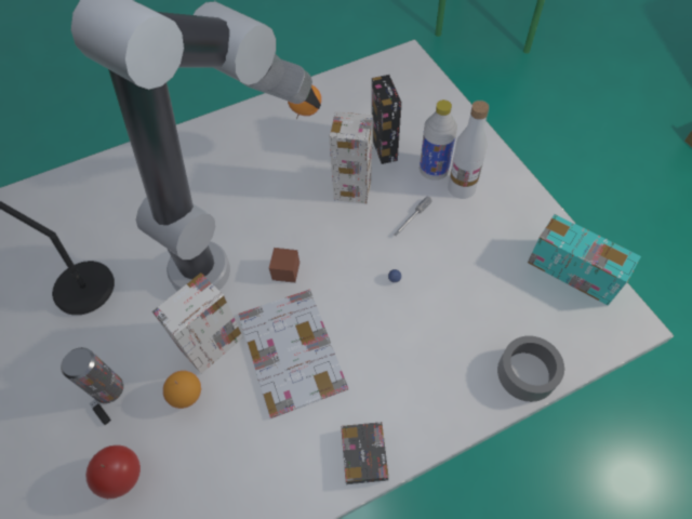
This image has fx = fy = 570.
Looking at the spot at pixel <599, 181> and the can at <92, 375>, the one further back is the spot at pixel <599, 181>.
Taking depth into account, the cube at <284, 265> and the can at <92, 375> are 376 millimetres apart.
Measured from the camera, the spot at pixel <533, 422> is 1577 millimetres away.
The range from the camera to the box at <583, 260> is 1004 millimetres.
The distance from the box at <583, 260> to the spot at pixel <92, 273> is 924 millimetres.
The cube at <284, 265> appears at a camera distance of 1068 millimetres.
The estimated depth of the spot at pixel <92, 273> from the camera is 1107 millimetres.
